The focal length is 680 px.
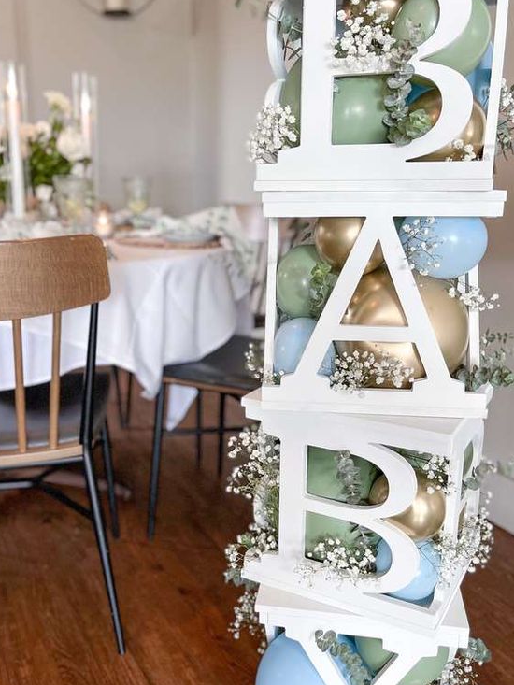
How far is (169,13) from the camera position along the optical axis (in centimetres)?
352

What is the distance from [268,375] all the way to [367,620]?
40 centimetres

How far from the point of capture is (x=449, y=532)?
1025 millimetres

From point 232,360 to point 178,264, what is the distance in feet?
1.07

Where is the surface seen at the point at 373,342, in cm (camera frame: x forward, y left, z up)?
(97, -16, 0)

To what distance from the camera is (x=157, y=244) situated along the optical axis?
1.89 metres

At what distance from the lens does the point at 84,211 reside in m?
2.12

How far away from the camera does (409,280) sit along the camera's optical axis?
935 millimetres

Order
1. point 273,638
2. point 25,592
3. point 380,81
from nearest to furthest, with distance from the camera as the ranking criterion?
1. point 380,81
2. point 273,638
3. point 25,592

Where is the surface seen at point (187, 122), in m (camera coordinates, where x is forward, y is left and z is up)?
(3.70, 0.38, 1.20)

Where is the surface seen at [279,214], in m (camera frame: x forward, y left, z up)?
(0.95, -0.03, 0.18)

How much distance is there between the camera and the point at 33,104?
130 inches

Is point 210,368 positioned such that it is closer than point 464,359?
No

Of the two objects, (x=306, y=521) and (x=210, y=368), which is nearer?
(x=306, y=521)

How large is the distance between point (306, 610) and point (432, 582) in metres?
0.19

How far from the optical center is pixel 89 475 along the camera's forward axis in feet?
4.48

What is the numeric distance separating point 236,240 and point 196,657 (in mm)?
1099

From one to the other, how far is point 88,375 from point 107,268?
0.71 ft

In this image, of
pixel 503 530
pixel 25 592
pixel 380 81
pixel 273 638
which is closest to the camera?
pixel 380 81

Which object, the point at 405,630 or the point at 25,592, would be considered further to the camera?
the point at 25,592

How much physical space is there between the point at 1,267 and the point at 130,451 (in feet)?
4.55

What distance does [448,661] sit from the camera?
1.11m

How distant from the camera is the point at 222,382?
5.65ft
